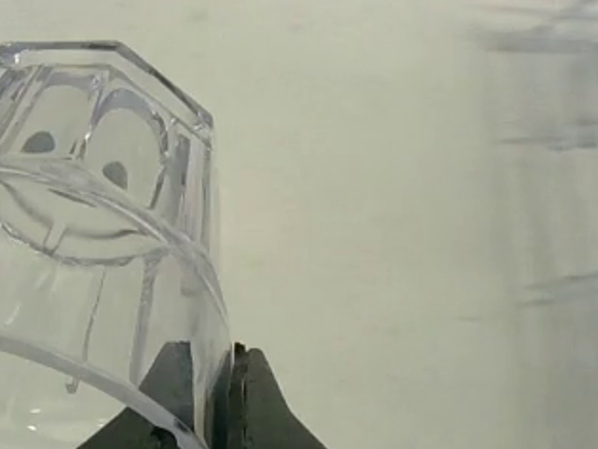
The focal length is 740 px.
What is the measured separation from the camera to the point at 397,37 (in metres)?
0.49

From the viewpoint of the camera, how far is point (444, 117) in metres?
0.50

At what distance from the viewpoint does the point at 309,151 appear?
1.441ft

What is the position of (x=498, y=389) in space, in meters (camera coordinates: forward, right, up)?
(0.496, 0.132, -0.110)

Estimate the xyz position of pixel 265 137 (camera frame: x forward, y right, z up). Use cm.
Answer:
(42.5, -1.9, 4.8)

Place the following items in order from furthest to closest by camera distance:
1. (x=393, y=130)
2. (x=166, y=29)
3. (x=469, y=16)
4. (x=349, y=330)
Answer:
(x=469, y=16)
(x=393, y=130)
(x=349, y=330)
(x=166, y=29)

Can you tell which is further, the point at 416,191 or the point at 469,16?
the point at 469,16

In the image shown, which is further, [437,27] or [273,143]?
[437,27]

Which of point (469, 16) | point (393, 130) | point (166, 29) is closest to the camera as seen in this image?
point (166, 29)

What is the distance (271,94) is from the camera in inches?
16.93

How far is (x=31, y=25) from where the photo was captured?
36.1 centimetres

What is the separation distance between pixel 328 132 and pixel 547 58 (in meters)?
0.21

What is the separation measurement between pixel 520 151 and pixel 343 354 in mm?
207

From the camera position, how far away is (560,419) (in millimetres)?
525

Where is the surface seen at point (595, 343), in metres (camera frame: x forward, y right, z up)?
(0.553, 0.217, -0.088)

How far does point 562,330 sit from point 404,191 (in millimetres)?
167

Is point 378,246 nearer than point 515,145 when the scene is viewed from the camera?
Yes

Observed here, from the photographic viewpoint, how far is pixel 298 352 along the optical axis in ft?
1.37

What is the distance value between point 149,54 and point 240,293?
0.14 m

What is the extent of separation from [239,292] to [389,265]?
10.6 centimetres

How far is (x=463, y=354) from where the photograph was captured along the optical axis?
484 millimetres

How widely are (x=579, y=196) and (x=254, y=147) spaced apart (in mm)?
274

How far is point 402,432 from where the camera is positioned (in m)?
0.45
